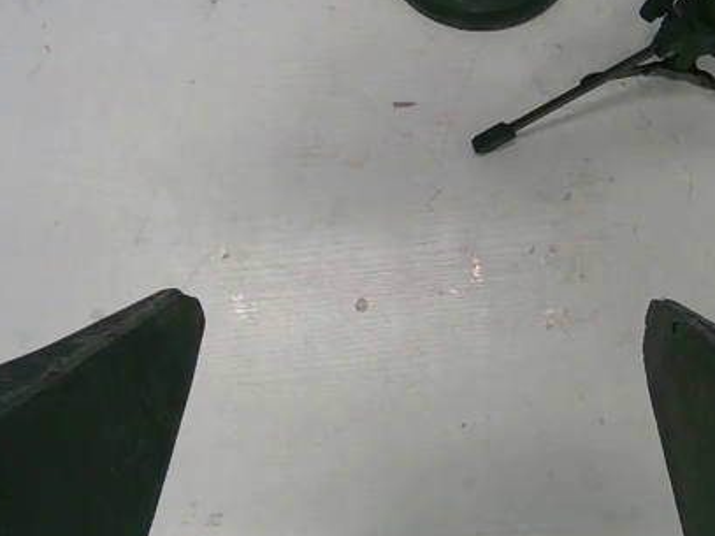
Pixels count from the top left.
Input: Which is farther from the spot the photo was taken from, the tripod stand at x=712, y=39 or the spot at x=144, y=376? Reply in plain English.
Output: The tripod stand at x=712, y=39, by depth.
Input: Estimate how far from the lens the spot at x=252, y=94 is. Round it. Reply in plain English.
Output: 42 cm, roughly.
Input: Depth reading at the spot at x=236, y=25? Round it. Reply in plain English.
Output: Approximately 43 cm.
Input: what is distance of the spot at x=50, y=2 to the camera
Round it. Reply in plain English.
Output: The depth is 44 cm.
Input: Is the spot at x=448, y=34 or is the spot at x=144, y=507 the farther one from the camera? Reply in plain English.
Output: Probably the spot at x=448, y=34.
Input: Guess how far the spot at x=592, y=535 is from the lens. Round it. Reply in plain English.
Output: Looks like 37 cm.
